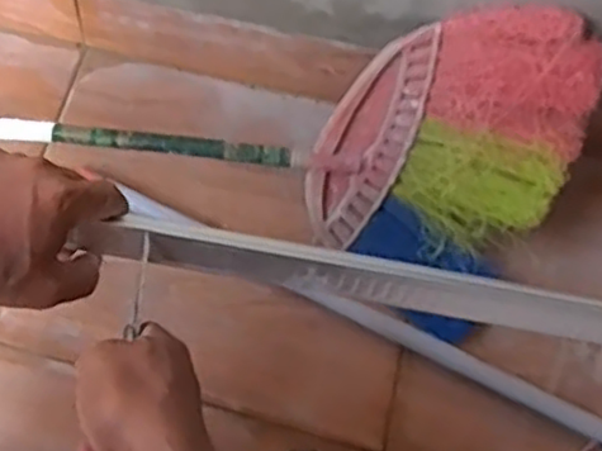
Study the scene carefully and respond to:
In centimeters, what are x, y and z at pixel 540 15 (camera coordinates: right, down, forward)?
(19.1, -17.1, 69.9)

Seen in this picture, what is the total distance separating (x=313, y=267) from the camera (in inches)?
21.44

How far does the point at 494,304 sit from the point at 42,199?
30.0cm

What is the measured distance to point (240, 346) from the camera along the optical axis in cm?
77.9

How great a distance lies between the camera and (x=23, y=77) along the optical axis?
0.862 m

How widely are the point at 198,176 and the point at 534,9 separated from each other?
0.348 meters

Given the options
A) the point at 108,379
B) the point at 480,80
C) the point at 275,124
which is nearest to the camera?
the point at 108,379

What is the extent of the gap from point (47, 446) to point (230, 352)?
18.8 centimetres

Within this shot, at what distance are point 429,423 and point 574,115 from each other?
0.294m

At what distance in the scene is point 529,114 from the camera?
0.740m

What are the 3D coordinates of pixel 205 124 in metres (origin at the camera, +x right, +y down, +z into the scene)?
(-0.102, -0.108, 0.872)

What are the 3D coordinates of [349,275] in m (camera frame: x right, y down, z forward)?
(0.030, 0.032, 0.550)

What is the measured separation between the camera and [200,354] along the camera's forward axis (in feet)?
2.546

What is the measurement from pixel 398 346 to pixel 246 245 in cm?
29.3

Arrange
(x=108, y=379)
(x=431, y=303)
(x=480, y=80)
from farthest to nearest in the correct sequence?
(x=480, y=80) → (x=431, y=303) → (x=108, y=379)

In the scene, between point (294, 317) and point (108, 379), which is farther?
point (294, 317)

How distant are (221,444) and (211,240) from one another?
286mm

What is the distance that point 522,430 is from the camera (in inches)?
30.19

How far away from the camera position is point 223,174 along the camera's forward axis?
0.842 m

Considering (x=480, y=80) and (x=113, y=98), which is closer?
(x=480, y=80)

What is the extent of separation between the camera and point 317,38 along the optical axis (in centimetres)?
80.5

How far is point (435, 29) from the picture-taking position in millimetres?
727

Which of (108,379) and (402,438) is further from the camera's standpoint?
(402,438)
